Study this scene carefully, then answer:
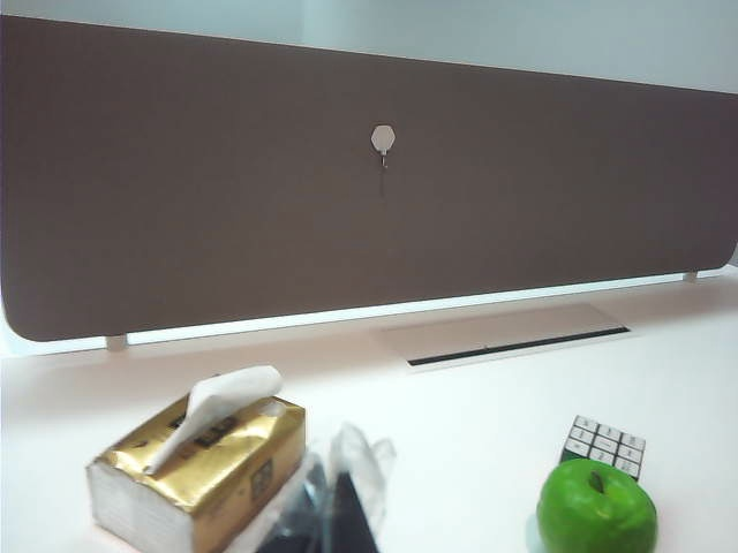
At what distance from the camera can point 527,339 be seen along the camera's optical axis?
28.49 inches

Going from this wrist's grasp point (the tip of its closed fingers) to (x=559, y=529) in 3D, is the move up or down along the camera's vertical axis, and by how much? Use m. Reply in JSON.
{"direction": "down", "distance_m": 0.135}

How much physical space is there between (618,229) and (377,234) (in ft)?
1.45

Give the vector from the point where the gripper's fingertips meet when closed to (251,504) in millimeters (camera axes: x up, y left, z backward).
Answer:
(-131, 85, -297)

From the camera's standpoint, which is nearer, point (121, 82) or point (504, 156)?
point (121, 82)

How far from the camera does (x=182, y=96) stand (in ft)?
1.72

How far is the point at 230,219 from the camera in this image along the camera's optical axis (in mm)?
595

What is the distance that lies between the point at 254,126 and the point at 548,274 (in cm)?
51.9

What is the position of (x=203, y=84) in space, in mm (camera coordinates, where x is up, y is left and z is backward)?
(194, 176, -528)

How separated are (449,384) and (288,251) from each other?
24.9cm

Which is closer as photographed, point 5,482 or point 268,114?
point 5,482

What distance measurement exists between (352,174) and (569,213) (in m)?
0.37

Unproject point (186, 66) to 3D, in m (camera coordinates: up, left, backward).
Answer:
(0.207, 0.188, -0.515)

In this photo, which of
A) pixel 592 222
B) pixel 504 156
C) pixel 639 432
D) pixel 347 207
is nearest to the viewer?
pixel 639 432

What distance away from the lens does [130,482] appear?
1.145ft

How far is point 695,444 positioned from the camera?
1.759 feet

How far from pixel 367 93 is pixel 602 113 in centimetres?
36.9

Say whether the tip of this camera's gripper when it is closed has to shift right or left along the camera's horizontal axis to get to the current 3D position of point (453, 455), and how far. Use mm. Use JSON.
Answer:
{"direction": "right", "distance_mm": 79}

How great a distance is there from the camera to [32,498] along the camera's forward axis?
0.40 m

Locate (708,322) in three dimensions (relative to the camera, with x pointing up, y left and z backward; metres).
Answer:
(-0.070, -0.524, -0.837)

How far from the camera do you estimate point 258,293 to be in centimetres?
64.7

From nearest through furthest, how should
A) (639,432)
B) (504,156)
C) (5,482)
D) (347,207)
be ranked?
1. (5,482)
2. (639,432)
3. (347,207)
4. (504,156)

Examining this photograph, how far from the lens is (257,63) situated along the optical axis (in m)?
0.54

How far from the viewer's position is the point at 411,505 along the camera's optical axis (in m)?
0.43

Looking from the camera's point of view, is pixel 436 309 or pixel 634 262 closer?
pixel 436 309

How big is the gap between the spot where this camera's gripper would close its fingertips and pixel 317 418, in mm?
442

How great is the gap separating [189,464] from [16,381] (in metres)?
0.29
